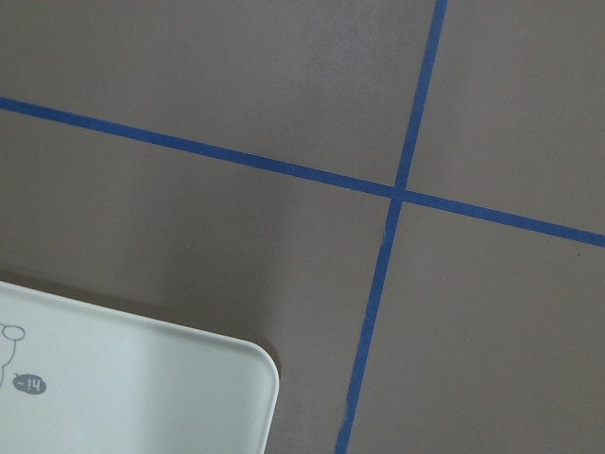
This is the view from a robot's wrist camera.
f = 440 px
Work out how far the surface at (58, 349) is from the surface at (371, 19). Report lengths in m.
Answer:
Approximately 0.392 m.
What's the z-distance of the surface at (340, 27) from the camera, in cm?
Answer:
Approximately 38.2 cm.
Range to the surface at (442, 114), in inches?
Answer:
Approximately 15.0 in.
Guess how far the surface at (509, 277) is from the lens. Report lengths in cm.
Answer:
Approximately 37.6 cm.
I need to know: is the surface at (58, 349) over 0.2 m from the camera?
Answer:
Yes.
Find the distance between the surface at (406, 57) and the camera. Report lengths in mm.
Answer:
Approximately 381 mm.
